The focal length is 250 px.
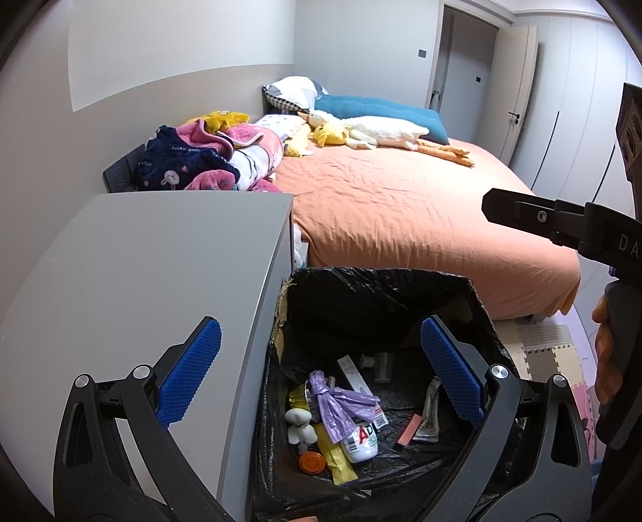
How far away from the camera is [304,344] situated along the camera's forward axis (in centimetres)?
44.4

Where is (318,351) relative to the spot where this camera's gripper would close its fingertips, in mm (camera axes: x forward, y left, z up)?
(328, 8, -151)

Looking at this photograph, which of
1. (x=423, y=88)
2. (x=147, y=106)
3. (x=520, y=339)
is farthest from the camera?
(x=423, y=88)

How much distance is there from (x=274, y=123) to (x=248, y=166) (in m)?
0.789

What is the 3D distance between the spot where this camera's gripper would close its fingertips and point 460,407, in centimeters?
8.3

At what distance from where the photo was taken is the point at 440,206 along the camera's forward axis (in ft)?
3.082

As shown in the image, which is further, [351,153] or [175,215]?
[351,153]

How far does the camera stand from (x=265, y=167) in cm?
80.8

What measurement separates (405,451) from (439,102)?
4255mm

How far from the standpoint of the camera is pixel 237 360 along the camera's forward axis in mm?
189

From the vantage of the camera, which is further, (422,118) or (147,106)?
(422,118)

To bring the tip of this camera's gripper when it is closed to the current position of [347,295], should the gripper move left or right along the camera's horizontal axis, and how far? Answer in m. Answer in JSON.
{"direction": "right", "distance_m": 0.041}

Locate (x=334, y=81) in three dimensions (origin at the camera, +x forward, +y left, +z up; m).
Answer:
(2.210, -0.132, 1.898)

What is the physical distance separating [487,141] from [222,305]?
3355mm

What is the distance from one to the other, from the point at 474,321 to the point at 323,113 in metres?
1.497

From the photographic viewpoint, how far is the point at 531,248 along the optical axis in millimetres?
801

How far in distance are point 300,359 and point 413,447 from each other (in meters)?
0.281

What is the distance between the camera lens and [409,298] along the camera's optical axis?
399mm

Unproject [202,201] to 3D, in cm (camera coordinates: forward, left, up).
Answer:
(35.7, 19.2, 8.8)

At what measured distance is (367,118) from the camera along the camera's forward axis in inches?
55.61

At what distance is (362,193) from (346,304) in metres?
0.641

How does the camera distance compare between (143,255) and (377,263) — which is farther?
(377,263)

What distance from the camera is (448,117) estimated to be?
3146mm

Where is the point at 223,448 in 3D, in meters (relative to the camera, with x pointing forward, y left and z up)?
(0.132, 0.074, -0.142)

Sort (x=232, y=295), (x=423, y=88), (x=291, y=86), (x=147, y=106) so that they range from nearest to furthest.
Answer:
(x=232, y=295)
(x=147, y=106)
(x=291, y=86)
(x=423, y=88)

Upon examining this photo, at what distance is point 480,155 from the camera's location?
60.68 inches

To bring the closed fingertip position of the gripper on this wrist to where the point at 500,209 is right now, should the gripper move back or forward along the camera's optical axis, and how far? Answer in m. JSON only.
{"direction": "back", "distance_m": 0.025}
